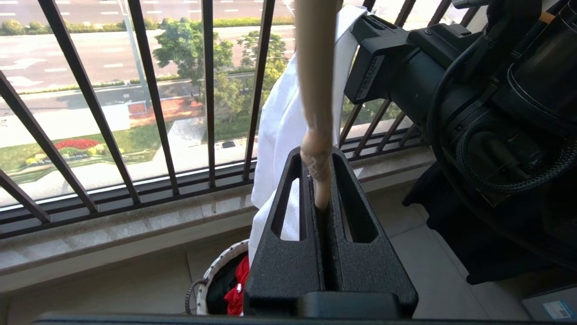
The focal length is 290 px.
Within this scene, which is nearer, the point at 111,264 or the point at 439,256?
the point at 111,264

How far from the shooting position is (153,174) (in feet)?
2.645

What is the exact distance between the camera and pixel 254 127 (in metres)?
0.786

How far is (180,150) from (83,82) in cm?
29.2

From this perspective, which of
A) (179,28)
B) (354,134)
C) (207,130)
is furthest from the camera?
(354,134)

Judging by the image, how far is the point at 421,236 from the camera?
1.339 m

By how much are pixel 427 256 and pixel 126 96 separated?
4.229 ft

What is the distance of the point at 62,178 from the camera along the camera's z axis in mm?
700

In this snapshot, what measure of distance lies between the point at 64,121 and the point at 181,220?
0.404 meters

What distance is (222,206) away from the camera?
914mm

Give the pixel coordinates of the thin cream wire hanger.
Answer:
(315, 90)

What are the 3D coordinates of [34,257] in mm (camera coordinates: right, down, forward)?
(-652, 229, 732)

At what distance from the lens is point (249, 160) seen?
0.882m

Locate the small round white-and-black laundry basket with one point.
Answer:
(209, 278)

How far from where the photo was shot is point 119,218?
2.702ft

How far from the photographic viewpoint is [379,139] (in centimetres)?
118.8

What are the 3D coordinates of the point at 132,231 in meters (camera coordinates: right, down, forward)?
(-0.448, 0.181, 0.818)

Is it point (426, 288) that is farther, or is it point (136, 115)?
point (426, 288)

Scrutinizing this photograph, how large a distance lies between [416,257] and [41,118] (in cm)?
134.1
